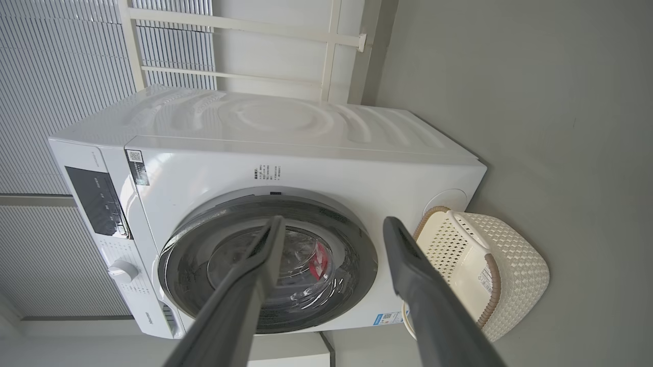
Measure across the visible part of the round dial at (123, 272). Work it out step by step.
True span ~ 5.3 cm
Endpoints: (113, 262), (131, 280)
Span in the image = sqrt((131 - 113)**2 + (280 - 262)**2) = 25 px
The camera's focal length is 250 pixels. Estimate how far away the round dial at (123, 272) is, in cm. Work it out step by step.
Distance from the camera = focal length * true span / span in the image = 250 * 5.3 / 25 = 53.0 cm
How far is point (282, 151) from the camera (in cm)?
44.6
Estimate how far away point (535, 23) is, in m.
0.41
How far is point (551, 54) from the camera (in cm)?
38.7
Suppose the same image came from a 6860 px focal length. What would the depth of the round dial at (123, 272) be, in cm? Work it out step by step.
Distance from the camera = focal length * true span / span in the image = 6860 * 5.3 / 25 = 1454.3 cm
